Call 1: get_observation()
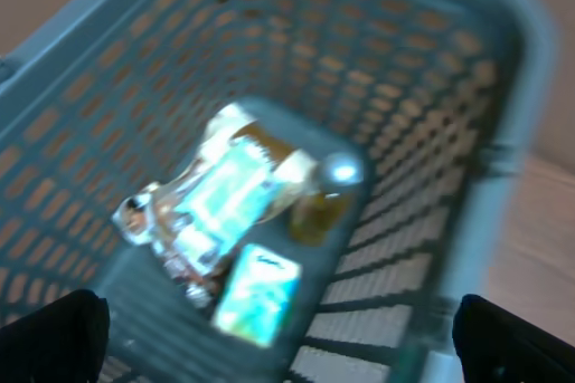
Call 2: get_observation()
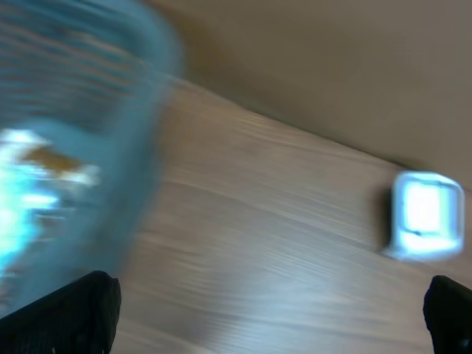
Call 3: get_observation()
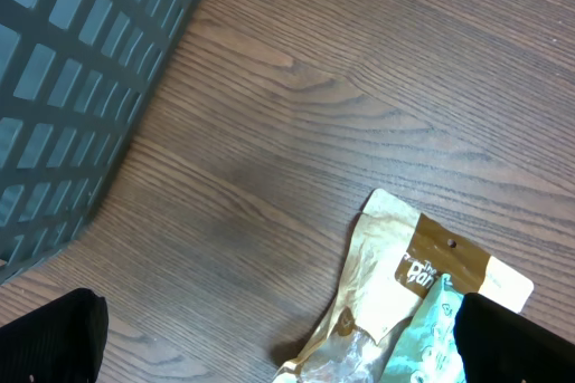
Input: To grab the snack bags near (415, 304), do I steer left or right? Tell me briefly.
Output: Right, judging by the image.
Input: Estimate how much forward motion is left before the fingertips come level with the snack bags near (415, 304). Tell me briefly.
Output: 14 cm in the pointing direction.
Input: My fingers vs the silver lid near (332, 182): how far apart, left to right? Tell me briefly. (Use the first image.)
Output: 5 cm right, roughly.
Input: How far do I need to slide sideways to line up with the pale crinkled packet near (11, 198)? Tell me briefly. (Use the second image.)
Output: 32 cm left, roughly.
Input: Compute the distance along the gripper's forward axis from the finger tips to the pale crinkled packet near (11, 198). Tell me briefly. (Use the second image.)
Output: Around 28 cm to go.
